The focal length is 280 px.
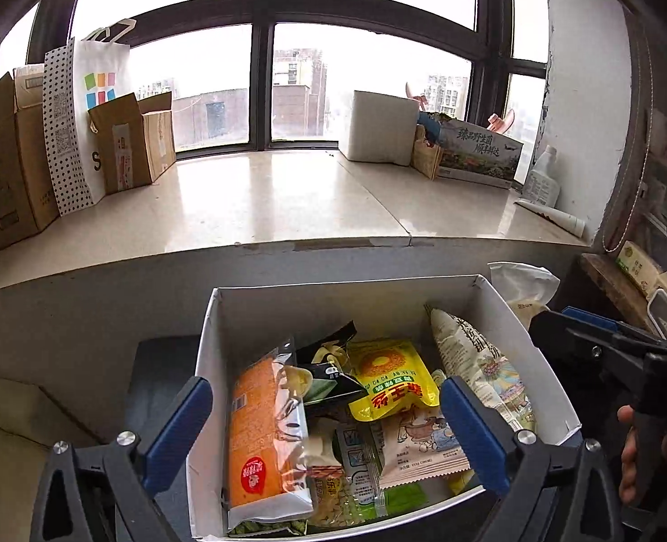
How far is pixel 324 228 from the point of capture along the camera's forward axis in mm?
324

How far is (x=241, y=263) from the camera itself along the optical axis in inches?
11.45

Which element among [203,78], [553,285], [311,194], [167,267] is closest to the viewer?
[167,267]

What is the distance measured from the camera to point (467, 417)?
80mm

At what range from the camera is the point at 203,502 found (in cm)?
10.5

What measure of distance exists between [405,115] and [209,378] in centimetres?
65.4

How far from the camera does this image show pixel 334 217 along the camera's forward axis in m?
0.35

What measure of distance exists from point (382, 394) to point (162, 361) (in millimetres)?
273

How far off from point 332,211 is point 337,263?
8.7 cm

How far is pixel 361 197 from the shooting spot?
0.42 meters

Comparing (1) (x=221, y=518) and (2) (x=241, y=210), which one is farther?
(2) (x=241, y=210)

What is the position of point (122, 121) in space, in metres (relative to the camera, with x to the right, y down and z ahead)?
(-0.417, -0.318, 0.373)

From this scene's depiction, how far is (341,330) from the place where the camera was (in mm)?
270

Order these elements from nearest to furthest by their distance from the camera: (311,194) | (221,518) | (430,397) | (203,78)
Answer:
(221,518) < (430,397) < (311,194) < (203,78)

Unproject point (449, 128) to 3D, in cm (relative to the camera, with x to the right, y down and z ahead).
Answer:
(26.7, -33.5, 54.1)

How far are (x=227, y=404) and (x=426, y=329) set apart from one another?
0.762 ft

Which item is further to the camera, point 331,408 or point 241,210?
point 241,210

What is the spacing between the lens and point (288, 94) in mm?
671

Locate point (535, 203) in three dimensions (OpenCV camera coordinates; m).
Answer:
(0.516, -0.189, 0.555)

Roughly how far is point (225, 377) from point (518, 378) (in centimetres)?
27.9

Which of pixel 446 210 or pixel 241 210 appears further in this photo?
pixel 446 210

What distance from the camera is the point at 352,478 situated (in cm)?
18.8

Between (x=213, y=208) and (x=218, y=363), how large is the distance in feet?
0.76
